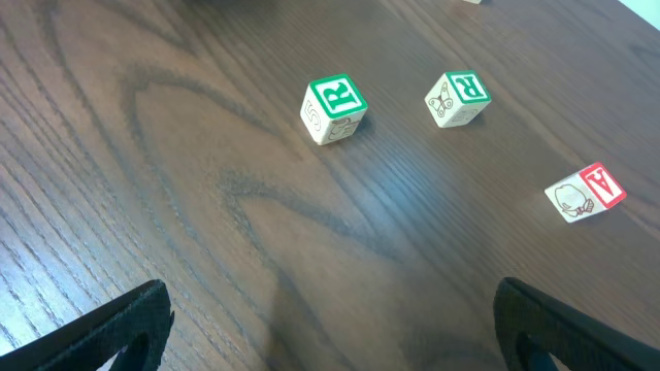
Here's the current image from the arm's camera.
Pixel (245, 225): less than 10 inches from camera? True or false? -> true
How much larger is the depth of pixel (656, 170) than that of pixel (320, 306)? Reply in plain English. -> Relative to the camera, pixel (656, 170) is deeper than pixel (320, 306) by 5.0 inches.
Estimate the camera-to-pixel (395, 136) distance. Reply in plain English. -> Relative to the camera, pixel (395, 136) sits at a depth of 9.6 inches.
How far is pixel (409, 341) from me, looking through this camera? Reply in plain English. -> The range from the camera to pixel (409, 341) is 7.2 inches.
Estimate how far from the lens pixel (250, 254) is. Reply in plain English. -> Along the camera's viewing axis, pixel (250, 254) is 7.1 inches out.
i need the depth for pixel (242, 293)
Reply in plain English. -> From the lens, pixel (242, 293) is about 6.8 inches away.
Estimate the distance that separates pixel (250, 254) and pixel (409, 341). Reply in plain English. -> Pixel (250, 254) and pixel (409, 341) are 3.9 inches apart.
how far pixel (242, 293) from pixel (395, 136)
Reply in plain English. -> The distance of pixel (242, 293) from pixel (395, 136) is about 5.8 inches.
